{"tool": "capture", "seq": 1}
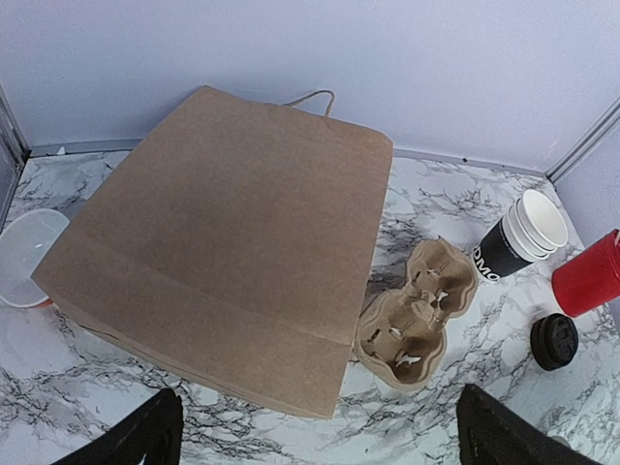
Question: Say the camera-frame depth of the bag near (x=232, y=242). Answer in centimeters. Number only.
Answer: 26.4

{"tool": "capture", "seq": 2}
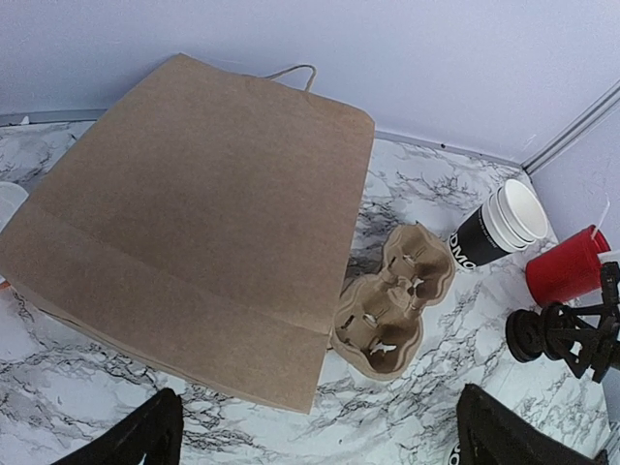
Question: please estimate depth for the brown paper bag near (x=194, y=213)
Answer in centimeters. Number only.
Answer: 23.6

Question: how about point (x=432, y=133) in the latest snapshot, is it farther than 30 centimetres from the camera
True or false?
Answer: true

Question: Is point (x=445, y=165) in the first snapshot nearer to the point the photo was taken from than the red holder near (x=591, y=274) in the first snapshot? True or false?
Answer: false

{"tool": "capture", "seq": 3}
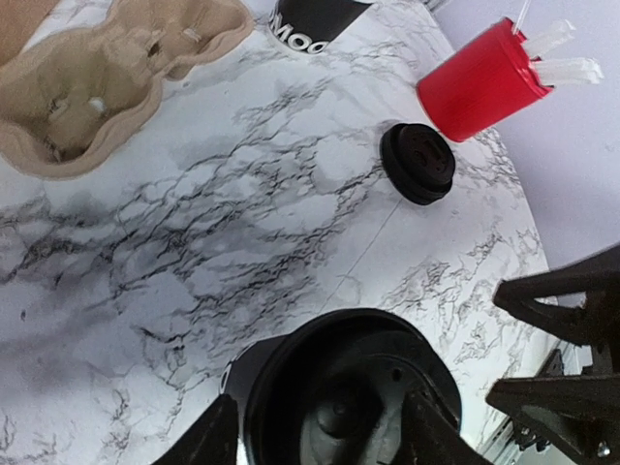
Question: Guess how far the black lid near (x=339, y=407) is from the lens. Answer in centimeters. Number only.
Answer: 9.3

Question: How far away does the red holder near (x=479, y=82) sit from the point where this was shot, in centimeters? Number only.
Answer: 31.6

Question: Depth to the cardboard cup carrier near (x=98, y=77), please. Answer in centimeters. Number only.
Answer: 16.8

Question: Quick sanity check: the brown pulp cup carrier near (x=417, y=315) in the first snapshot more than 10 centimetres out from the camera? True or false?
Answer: true

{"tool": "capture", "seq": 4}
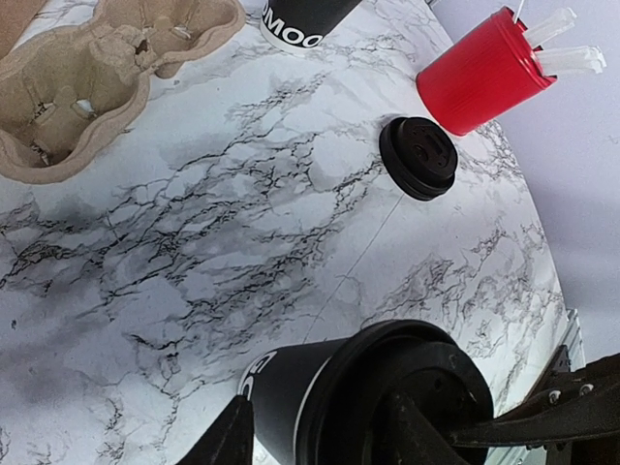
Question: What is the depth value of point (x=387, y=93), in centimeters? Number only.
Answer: 33.6

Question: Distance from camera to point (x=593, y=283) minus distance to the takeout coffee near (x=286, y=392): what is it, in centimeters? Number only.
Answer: 34.1

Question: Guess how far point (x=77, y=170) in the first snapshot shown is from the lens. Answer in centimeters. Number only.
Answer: 37.9

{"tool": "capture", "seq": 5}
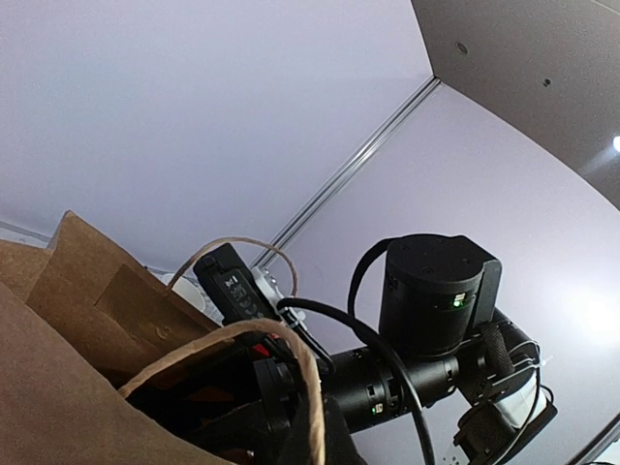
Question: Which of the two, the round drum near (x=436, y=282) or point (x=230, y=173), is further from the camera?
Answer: point (x=230, y=173)

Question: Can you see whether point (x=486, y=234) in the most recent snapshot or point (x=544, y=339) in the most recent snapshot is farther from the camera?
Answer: point (x=486, y=234) in the most recent snapshot

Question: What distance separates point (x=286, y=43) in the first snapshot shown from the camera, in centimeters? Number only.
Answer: 36.6

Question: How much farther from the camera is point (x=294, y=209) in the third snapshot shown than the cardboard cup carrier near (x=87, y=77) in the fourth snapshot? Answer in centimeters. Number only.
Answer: 8.5

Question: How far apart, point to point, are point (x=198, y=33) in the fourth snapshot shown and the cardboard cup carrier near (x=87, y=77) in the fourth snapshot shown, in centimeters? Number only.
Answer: 10.6

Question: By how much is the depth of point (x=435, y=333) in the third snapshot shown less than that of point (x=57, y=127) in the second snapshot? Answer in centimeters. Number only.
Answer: 4.8

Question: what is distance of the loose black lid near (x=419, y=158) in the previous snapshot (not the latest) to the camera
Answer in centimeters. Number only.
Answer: 28.6

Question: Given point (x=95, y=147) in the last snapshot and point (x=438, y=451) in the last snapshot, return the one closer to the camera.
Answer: point (x=95, y=147) in the last snapshot

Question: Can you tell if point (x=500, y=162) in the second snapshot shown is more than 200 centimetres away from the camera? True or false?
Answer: false

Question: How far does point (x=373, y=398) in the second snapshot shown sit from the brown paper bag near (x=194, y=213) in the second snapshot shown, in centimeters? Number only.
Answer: 27.0

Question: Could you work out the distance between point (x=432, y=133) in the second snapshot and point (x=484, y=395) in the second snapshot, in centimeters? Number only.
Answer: 60.2

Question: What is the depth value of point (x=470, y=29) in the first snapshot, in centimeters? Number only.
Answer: 37.1

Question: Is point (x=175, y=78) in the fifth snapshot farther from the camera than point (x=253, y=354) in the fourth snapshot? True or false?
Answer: true

